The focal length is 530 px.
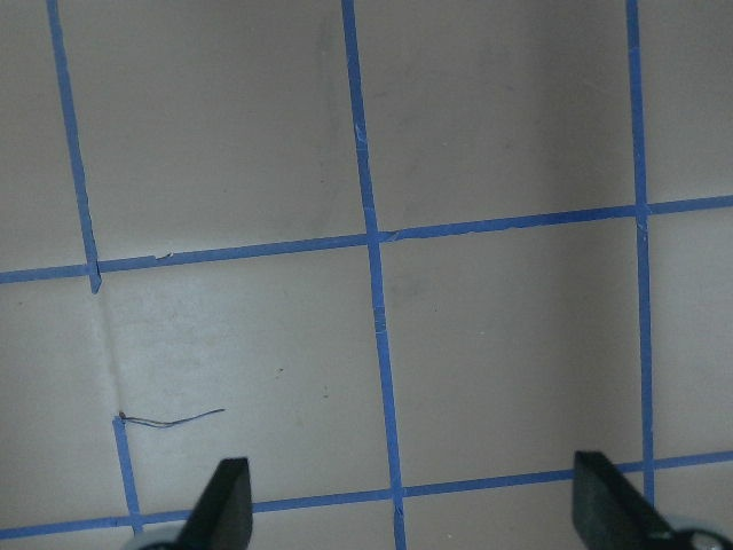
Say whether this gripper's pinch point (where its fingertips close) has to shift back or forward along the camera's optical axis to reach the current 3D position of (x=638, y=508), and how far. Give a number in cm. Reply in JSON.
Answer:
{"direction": "back", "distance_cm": 4.6}

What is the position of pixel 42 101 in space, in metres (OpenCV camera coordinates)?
(-0.276, -0.147, 0.449)

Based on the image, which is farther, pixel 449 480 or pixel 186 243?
pixel 449 480

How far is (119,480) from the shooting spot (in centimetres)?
49.6

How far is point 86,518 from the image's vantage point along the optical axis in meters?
0.500

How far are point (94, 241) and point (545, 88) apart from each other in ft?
1.353

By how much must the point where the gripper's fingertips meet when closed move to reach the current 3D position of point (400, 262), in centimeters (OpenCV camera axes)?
(1.6, -6.8, 31.3)

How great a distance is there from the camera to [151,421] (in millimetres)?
489

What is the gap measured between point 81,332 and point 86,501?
0.532 ft

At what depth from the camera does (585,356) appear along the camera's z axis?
1.600ft

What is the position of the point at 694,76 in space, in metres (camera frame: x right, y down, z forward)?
(0.280, -0.171, 0.456)

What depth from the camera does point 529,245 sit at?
47.3 cm

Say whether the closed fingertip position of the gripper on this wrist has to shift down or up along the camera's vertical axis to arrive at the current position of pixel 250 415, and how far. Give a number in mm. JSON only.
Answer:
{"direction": "down", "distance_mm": 71}

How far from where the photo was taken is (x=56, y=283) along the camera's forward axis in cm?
47.0

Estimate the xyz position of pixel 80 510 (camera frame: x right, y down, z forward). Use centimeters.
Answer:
(-27.1, 22.2, 49.9)

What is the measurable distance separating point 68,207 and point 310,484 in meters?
0.330

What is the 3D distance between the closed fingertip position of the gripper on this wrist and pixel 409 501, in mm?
378

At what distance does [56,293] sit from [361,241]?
0.274 meters

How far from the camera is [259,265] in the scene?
0.471 metres

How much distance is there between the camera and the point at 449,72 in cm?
45.2

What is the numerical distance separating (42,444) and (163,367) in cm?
13.6

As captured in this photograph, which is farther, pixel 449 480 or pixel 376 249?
pixel 449 480

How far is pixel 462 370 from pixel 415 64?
10.71 inches

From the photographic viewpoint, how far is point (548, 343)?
1.593 ft
